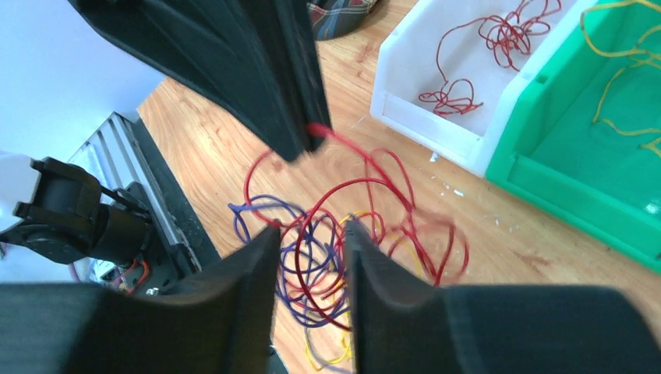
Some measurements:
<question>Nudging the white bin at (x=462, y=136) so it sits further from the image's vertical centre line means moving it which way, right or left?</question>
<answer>right</answer>
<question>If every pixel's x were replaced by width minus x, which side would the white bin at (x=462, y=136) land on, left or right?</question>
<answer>left</answer>
